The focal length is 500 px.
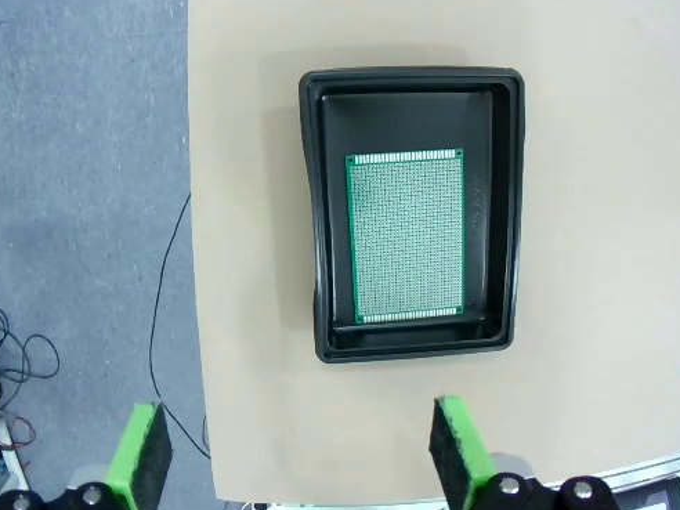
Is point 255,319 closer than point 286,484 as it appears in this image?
Yes

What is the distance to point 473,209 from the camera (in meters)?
0.335

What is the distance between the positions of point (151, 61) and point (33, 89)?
1.121 feet

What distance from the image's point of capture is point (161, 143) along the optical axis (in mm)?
1153

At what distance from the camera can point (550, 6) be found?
0.302m

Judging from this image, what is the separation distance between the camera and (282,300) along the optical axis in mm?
348

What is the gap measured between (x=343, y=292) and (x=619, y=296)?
231 mm

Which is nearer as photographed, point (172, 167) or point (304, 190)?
point (304, 190)

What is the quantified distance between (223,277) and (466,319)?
0.178 meters

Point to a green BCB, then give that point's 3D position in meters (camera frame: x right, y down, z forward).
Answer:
(408, 235), at (0.047, -0.013, 0.338)

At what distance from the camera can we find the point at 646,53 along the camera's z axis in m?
0.314

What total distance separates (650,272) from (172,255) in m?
1.116

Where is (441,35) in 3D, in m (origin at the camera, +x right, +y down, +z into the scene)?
(0.069, -0.145, 0.304)

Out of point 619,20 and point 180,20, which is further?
point 180,20

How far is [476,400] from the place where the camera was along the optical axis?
0.382m

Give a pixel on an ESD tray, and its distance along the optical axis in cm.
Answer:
[411,79], 28.1 cm

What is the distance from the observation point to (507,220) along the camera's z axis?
0.312 meters

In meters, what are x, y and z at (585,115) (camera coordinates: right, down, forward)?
(0.181, -0.101, 0.325)

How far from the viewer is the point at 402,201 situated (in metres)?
0.331
